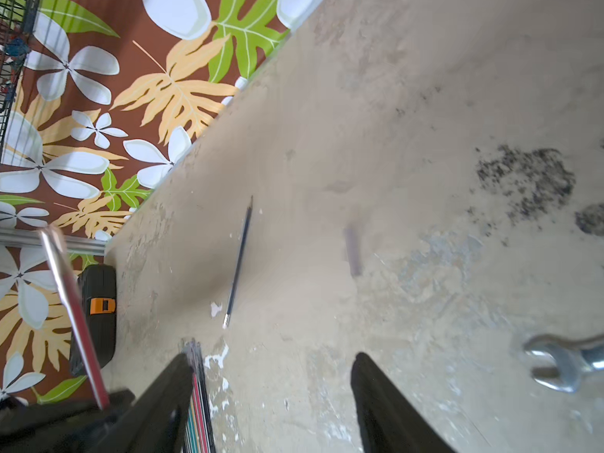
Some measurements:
How far is the steel wrench from the end effector fingertips?
Options: 20.1 cm | 9.4 cm | 13.7 cm
20.1 cm
